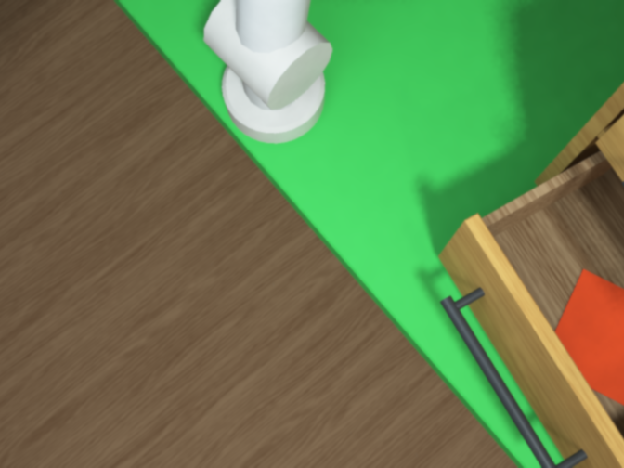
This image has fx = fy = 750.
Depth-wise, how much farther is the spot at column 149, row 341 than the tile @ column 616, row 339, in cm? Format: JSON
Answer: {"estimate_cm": 76.4}
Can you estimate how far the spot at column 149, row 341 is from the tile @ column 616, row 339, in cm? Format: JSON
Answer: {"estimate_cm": 97.0}
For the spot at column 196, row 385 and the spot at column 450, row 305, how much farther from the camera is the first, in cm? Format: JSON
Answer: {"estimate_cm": 80.2}
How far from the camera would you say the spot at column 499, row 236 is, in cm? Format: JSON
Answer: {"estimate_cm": 69.6}
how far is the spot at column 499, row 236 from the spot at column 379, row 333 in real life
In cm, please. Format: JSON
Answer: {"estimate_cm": 76.3}
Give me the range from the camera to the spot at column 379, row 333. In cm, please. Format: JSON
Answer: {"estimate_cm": 143.4}
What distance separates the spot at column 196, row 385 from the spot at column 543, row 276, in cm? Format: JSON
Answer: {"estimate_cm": 88.1}
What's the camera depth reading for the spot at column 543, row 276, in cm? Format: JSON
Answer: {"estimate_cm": 68.7}
